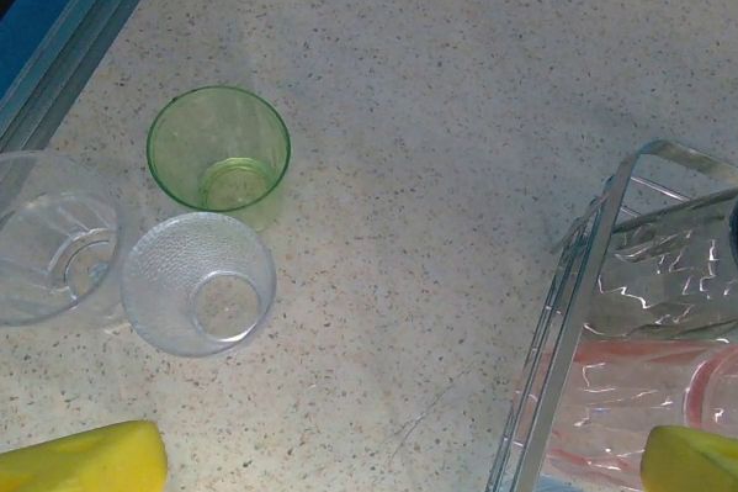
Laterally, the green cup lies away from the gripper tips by 121 millimeters left.
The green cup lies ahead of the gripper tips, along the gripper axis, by 246 millimeters.
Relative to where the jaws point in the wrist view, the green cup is 8 millimeters up.
